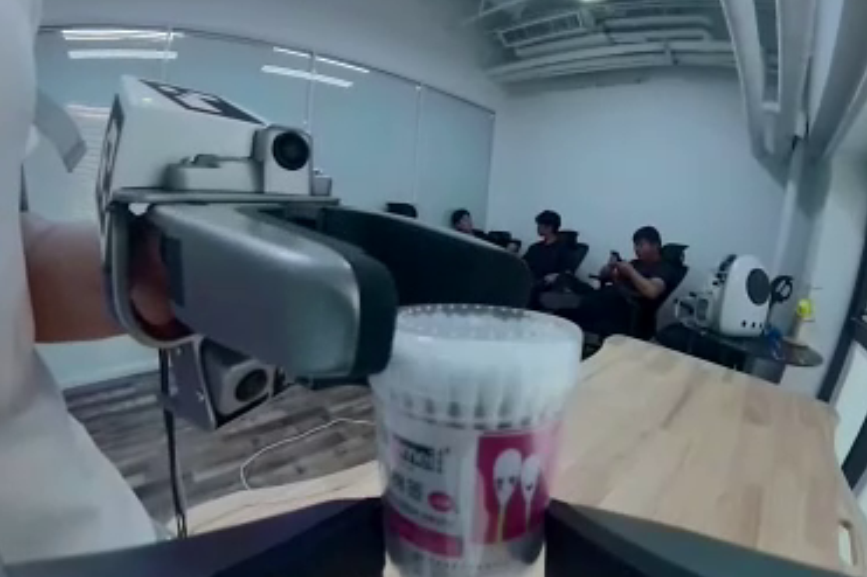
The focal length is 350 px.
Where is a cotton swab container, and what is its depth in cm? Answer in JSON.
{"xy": [477, 384], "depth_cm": 7.2}
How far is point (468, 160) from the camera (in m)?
3.797
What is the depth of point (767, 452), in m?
0.592
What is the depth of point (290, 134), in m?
0.136
